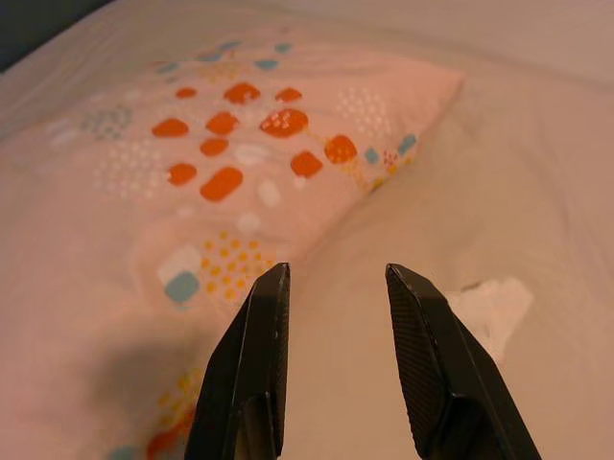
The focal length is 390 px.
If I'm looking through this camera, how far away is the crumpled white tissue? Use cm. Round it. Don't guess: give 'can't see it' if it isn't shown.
38 cm.
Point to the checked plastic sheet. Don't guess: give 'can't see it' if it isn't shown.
can't see it
